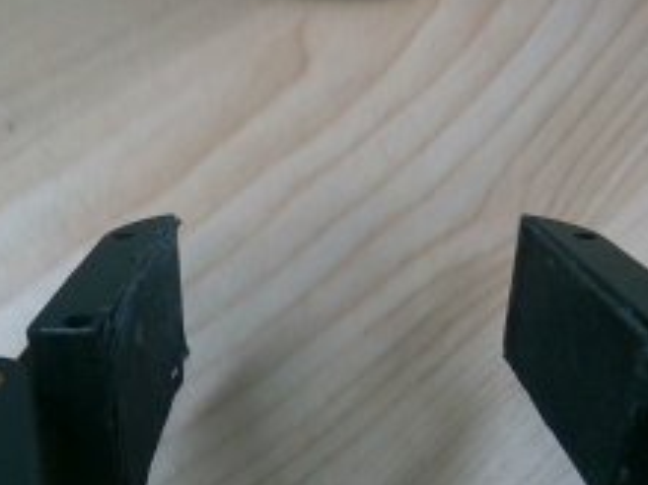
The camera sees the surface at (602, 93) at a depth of 6.2 inches.
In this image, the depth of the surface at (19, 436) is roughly 2.4 inches.
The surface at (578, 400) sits 3.4 inches from the camera.
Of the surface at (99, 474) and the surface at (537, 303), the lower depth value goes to the surface at (99, 474).
